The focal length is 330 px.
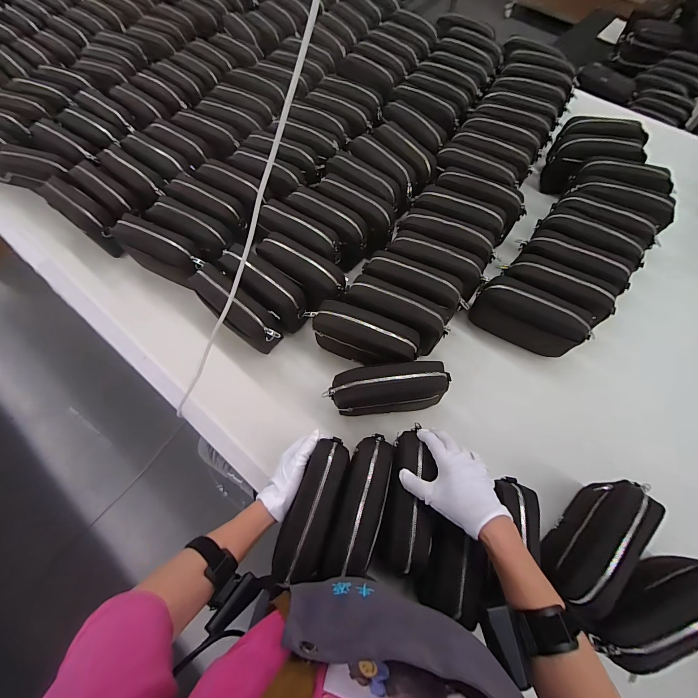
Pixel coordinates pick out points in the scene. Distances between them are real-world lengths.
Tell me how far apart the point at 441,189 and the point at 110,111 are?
2.702 feet

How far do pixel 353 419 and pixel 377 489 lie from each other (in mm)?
158

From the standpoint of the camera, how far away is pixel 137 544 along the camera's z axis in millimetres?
1230

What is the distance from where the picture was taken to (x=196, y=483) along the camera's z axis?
1.304 metres

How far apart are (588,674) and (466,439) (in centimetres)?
35.1

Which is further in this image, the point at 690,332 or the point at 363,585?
the point at 690,332

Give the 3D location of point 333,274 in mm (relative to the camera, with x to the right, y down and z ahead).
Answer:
(-28, -141, 623)

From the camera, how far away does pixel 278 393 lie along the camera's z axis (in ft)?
2.164

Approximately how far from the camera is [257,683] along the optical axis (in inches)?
8.19

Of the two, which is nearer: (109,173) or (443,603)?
(443,603)

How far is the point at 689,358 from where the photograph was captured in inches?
37.43

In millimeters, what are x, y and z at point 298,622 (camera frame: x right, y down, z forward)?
(-37, 203, 244)

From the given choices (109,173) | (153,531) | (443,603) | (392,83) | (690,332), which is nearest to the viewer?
(443,603)

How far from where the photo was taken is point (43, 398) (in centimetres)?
154.5

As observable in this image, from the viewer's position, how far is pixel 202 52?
913mm

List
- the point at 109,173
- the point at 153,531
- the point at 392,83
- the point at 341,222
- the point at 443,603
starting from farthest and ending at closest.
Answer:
the point at 153,531 > the point at 392,83 > the point at 109,173 > the point at 341,222 > the point at 443,603

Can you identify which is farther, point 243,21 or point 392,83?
point 243,21

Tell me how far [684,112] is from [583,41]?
62.5 centimetres

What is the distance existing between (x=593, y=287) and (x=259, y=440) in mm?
680

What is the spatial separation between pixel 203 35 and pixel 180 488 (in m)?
1.524

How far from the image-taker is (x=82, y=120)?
2.618ft

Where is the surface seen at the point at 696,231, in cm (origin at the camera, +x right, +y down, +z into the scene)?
(88.2, -29.9, 83.5)

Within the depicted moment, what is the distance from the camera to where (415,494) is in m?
0.446
